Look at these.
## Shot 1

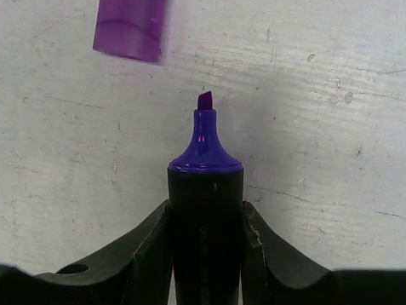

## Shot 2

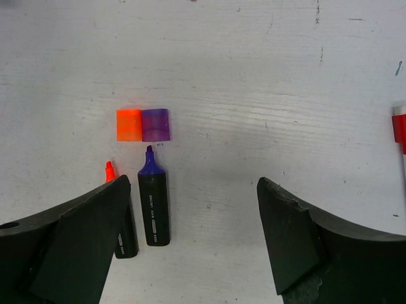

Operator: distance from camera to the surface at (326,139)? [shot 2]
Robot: 0.221 m
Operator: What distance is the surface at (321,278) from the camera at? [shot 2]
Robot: 0.072 m
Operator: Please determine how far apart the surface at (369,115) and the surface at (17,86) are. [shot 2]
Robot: 0.355 m
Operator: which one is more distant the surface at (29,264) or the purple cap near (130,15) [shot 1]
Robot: the surface at (29,264)
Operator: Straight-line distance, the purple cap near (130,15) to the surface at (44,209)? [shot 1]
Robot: 0.099 m
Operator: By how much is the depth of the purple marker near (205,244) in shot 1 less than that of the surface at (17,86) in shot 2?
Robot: 0.149 m
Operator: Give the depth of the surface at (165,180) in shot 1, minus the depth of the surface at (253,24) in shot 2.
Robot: -0.072 m
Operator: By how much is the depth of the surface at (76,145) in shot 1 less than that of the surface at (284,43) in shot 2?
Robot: 0.064 m
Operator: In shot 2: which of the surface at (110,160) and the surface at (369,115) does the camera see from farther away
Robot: the surface at (110,160)
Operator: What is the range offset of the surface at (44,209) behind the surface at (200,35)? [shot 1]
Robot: 0.023 m
